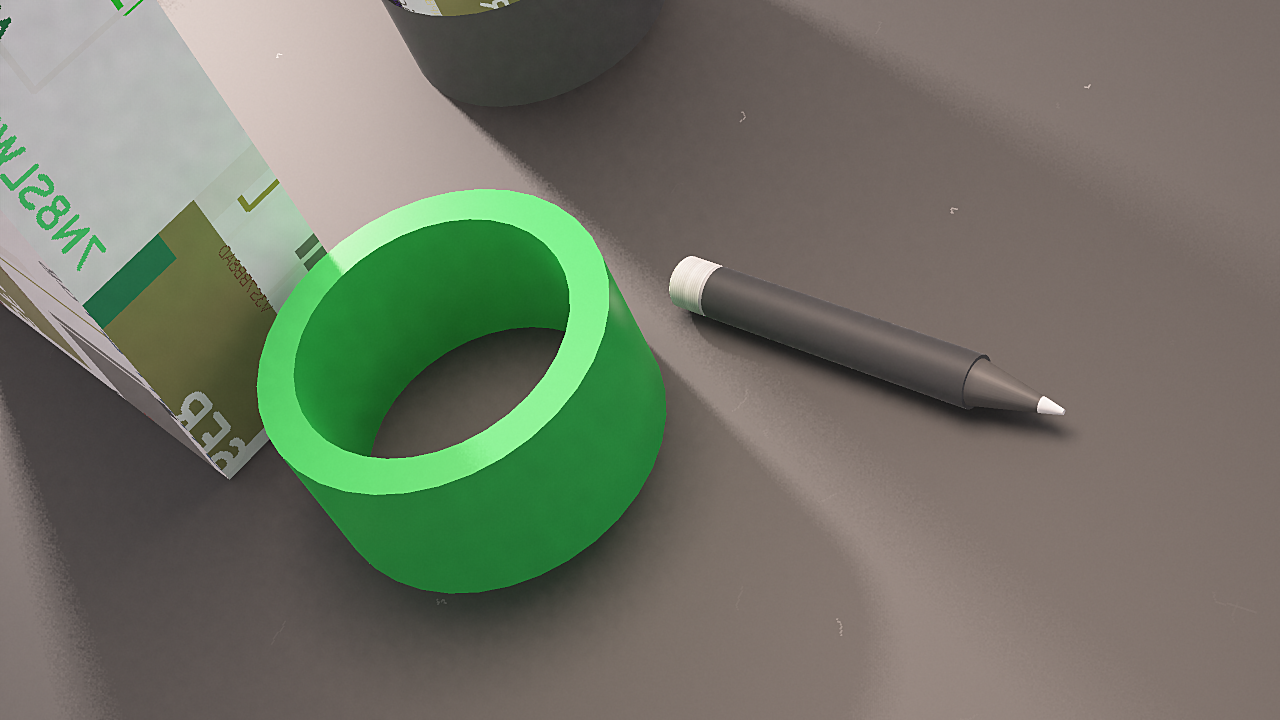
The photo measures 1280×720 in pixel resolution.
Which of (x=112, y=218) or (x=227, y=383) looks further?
(x=227, y=383)

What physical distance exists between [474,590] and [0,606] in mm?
147

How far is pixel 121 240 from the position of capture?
0.515 m

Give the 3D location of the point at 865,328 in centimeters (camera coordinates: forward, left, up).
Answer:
(51.9, -5.8, 0.8)

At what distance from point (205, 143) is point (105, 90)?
0.114 feet

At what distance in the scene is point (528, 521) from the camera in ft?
1.663

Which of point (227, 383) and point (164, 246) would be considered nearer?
point (164, 246)

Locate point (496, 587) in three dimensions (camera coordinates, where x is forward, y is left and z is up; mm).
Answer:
(525, 37, -59)

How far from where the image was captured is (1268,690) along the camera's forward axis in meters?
0.444

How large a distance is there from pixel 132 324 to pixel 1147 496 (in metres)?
0.260

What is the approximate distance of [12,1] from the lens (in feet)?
1.527

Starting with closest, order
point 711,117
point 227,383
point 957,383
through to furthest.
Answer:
1. point 957,383
2. point 227,383
3. point 711,117

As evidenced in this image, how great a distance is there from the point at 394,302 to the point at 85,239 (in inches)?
3.50

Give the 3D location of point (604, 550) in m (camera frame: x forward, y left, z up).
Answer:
(0.522, 0.009, -0.049)

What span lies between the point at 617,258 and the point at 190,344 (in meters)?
0.122

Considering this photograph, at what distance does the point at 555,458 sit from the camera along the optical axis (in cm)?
49.8

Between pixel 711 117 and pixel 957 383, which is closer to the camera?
pixel 957 383

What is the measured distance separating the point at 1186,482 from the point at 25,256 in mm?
294

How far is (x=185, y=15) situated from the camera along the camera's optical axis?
716 mm

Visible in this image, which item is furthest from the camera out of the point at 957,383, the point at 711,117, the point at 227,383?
the point at 711,117

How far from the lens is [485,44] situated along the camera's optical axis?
61.3 cm

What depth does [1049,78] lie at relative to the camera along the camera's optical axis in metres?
0.571

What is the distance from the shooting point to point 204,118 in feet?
1.698
